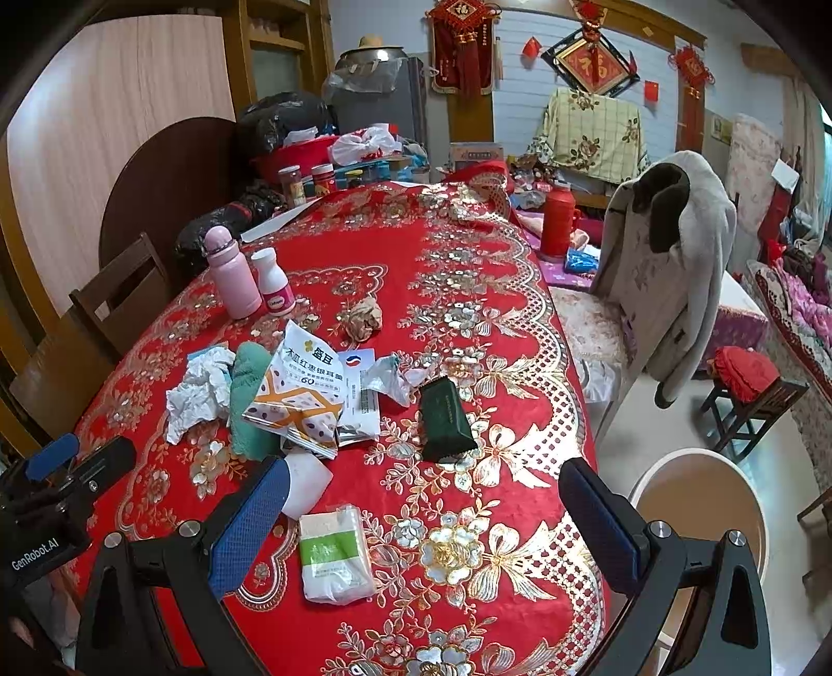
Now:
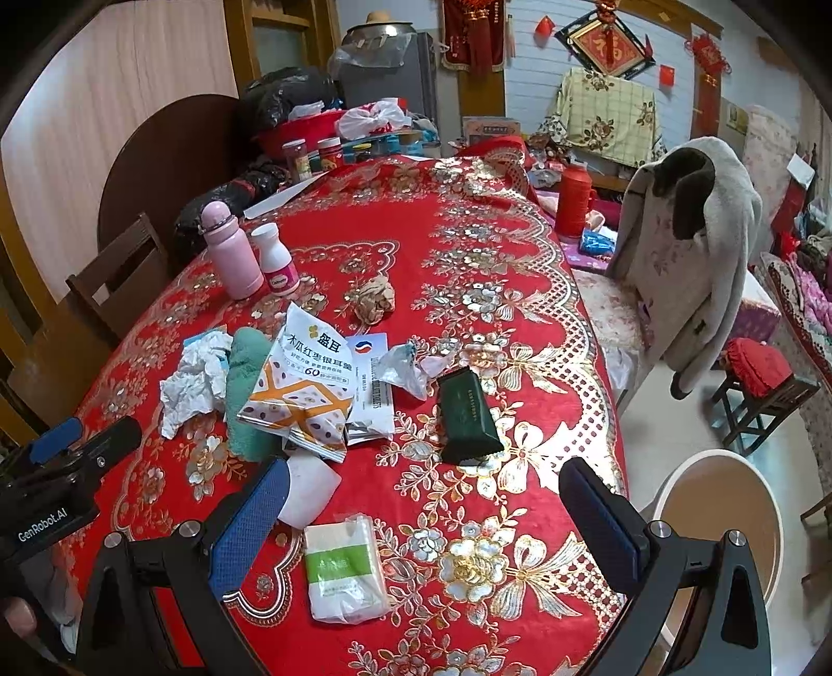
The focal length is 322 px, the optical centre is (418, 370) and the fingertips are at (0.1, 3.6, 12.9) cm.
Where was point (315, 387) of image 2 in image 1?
[310, 393]
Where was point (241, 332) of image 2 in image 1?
[243, 345]
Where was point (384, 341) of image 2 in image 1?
[372, 356]
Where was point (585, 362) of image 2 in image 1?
[556, 371]
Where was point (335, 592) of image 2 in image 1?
[326, 574]
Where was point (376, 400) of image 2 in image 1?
[364, 406]
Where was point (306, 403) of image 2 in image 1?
[302, 406]
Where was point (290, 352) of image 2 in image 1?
[289, 363]
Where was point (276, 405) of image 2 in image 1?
[276, 407]
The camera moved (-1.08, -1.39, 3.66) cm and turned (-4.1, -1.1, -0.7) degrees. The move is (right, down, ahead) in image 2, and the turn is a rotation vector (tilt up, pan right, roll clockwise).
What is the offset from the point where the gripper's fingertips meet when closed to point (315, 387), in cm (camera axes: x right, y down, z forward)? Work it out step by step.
Match in image 1: (310, 393)
Lens distortion: small
Corrected for the turn = (310, 393) rotated by (4.1, 1.1, 0.7) degrees = (317, 369)
Disparity in y = 369 - 387 = -18 px
Pixels from centre = 369 - 370 = -1 px
Depth = (focal length × move down - pixels from centre × move ahead) / disparity = (322 × (-1.39) - (-1) × 3.66) / (-18) = (-447.58 - (-3.66)) / (-18) = -443.92 / (-18) = 24.7 cm
Right of the camera ≈ -8.2 cm
Down from the camera ≈ 1.3 cm
From the fingertips = (right, down, depth) - fingertips = (-8.2, 1.3, 24.7) - (0.1, 3.6, 12.9) = (-8.3, -2.3, 11.8) cm
Between the fingers? no
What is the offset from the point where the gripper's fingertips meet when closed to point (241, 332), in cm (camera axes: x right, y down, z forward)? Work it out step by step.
Match in image 1: (243, 345)
Lens distortion: too large to triangulate
Estimated depth ≈ 27.6 cm
Right of the camera ≈ -17.1 cm
Down from the camera ≈ -3.7 cm
From the fingertips = (right, down, depth) - fingertips = (-17.1, -3.7, 27.6) - (0.1, 3.6, 12.9) = (-17.2, -7.3, 14.7) cm
Between the fingers? no
